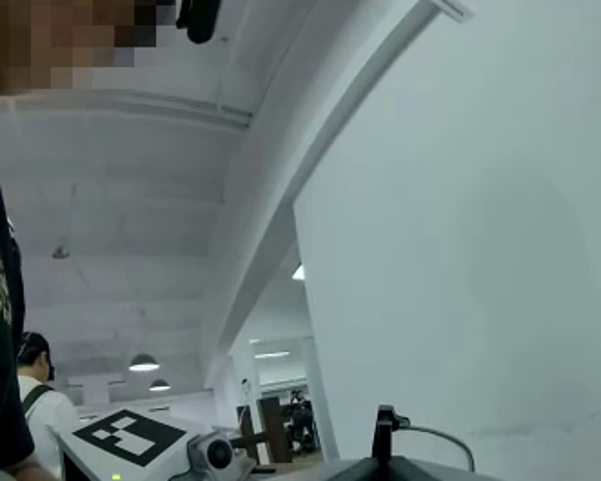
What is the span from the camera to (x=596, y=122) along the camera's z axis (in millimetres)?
293

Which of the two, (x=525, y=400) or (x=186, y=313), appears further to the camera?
(x=186, y=313)

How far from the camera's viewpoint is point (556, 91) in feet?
1.197

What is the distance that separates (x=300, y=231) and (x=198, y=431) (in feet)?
3.857

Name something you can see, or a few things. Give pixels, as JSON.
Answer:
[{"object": "glasses", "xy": [382, 438]}]

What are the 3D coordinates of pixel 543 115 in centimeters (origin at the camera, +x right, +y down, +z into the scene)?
(41.9, -27.2, 38.6)

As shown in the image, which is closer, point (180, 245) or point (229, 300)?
point (229, 300)

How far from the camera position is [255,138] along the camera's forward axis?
2.313 metres

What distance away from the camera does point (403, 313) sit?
641mm

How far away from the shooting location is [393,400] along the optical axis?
625mm

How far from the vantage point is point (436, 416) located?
0.483m

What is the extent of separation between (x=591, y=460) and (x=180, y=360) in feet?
23.232

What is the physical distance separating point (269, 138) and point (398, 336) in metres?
1.678

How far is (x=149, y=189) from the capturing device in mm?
3270

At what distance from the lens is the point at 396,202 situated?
733 mm

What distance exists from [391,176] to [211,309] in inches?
149.18

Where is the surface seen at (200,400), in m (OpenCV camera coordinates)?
(-2.601, 3.594, 5.932)

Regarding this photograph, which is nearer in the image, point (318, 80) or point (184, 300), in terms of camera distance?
point (318, 80)
